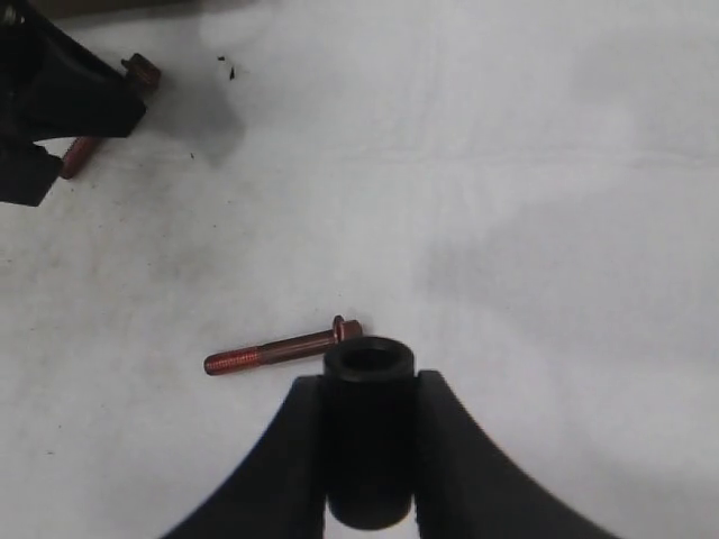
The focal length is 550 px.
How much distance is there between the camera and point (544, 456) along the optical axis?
23.5 centimetres

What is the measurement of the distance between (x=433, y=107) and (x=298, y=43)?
7.6cm

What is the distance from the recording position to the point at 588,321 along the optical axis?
0.238 m

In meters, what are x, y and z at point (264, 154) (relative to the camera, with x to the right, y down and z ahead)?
(-0.048, -0.045, 0.272)

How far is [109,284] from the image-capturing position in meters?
0.276

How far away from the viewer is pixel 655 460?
226 mm

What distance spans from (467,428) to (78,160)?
26.2 centimetres

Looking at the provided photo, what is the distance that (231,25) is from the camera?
28.4cm

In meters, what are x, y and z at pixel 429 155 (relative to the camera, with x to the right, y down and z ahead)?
(0.032, -0.043, 0.260)

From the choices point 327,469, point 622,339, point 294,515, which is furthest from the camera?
point 622,339

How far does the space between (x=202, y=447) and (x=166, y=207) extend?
4.62 inches

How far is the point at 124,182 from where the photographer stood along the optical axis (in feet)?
0.923

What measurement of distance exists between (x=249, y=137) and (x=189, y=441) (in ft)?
0.489

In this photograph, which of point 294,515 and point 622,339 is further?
point 622,339

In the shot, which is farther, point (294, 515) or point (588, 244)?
point (588, 244)

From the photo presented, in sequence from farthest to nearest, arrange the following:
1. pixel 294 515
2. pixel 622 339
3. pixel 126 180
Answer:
pixel 126 180 → pixel 622 339 → pixel 294 515

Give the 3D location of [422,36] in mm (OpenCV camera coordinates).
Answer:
(29, -101, 268)

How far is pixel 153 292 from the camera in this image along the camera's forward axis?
0.272 m

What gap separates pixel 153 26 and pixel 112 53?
26 millimetres

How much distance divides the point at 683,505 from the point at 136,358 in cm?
24.8

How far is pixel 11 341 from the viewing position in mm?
279

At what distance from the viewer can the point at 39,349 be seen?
0.277m

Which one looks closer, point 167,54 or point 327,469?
point 327,469
